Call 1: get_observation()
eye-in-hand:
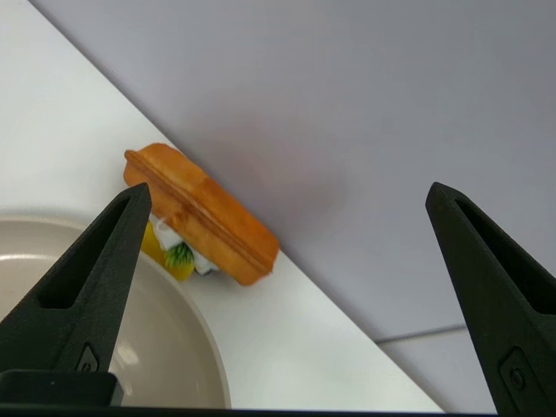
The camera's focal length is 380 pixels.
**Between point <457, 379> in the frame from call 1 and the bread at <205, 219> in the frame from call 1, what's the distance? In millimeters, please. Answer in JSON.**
{"estimate_mm": 221}

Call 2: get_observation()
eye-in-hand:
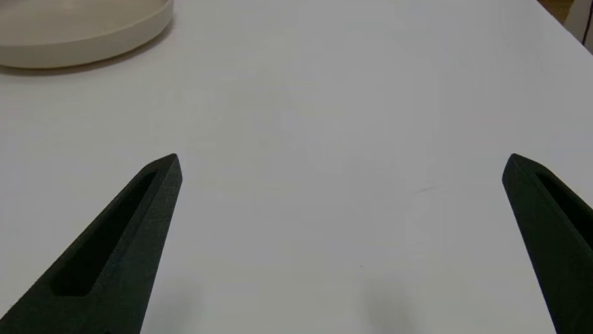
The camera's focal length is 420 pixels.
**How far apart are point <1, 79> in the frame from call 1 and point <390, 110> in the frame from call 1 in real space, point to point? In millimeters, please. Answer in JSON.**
{"estimate_mm": 283}

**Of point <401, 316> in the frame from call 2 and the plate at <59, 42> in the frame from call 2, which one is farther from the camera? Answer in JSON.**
{"estimate": "plate at <59, 42> in the frame from call 2"}

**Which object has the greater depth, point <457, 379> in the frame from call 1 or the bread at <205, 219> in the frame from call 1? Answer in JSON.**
{"estimate": "point <457, 379> in the frame from call 1"}

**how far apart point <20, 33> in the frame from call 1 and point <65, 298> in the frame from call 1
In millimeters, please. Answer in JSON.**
{"estimate_mm": 316}

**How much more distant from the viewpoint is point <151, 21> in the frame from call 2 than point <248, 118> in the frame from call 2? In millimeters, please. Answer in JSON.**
{"estimate_mm": 84}

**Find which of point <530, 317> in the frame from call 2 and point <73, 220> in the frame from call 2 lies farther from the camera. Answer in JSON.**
{"estimate": "point <73, 220> in the frame from call 2"}

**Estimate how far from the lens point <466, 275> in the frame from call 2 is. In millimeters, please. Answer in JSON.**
{"estimate_mm": 202}

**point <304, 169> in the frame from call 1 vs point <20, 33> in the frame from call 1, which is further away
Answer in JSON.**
{"estimate": "point <20, 33> in the frame from call 1"}

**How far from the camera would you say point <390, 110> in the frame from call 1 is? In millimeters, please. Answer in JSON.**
{"estimate_mm": 201}

